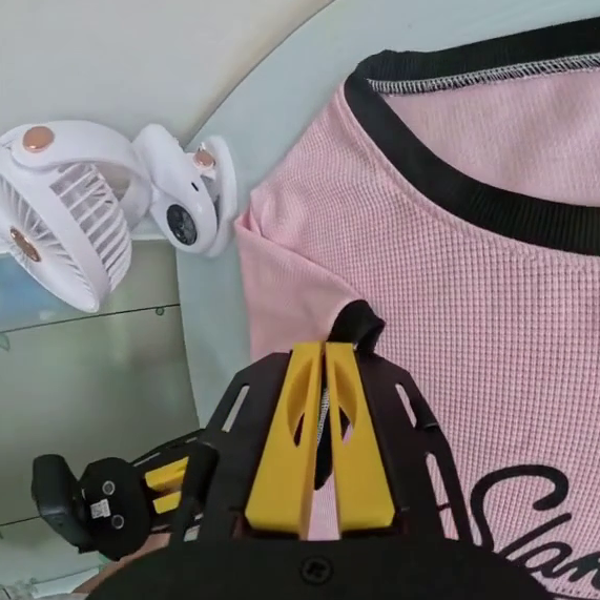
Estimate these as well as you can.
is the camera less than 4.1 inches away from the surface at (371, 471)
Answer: yes
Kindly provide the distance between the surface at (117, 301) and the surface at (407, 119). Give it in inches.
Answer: approximately 23.1 inches
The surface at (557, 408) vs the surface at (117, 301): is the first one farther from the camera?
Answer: no
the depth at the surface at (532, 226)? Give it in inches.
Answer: approximately 4.1 inches
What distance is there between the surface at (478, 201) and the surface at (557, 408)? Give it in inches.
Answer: approximately 4.0 inches
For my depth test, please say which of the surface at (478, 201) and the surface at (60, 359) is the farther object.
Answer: the surface at (60, 359)
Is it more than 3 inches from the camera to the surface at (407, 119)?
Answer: yes
